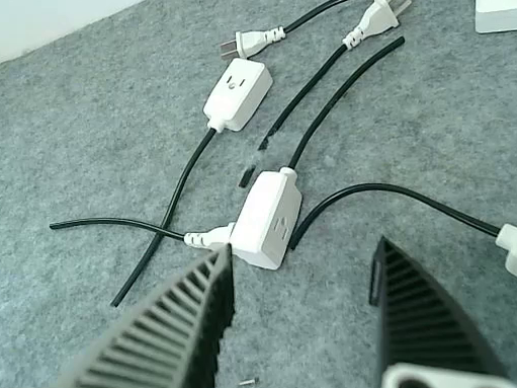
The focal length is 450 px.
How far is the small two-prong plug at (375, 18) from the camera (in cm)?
30.5
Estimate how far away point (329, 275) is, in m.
0.244
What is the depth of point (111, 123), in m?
0.379
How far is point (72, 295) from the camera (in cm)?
29.8
